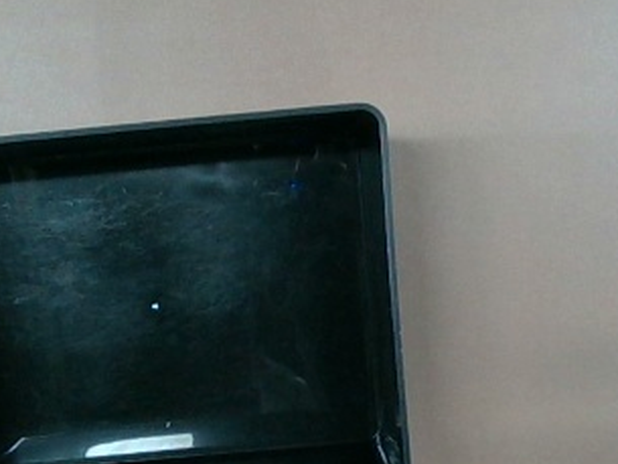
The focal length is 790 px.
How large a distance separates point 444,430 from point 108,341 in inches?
9.87

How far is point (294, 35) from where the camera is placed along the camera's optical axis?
1.770ft

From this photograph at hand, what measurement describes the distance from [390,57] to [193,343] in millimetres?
238

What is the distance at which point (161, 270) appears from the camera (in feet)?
1.806

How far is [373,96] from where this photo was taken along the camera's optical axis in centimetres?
54.2

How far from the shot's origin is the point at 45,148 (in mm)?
484

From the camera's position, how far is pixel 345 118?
0.472 m

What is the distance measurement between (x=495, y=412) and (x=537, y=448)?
0.043m

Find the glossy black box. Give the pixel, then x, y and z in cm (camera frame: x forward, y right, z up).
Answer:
(390,304), at (47.6, 4.9, -4.5)

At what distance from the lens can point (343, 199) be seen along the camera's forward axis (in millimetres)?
544

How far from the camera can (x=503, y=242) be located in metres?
0.548

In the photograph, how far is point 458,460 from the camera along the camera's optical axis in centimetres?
56.0

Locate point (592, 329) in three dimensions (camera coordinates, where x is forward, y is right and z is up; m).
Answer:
(0.551, 0.203, -0.070)

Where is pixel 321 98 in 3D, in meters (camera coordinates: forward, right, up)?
(0.542, 0.008, 0.088)

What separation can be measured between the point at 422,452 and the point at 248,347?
5.88 inches
